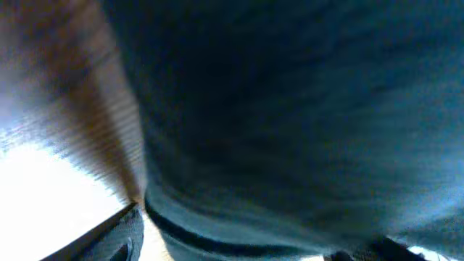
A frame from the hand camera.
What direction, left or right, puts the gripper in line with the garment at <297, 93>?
From what I can see, right.
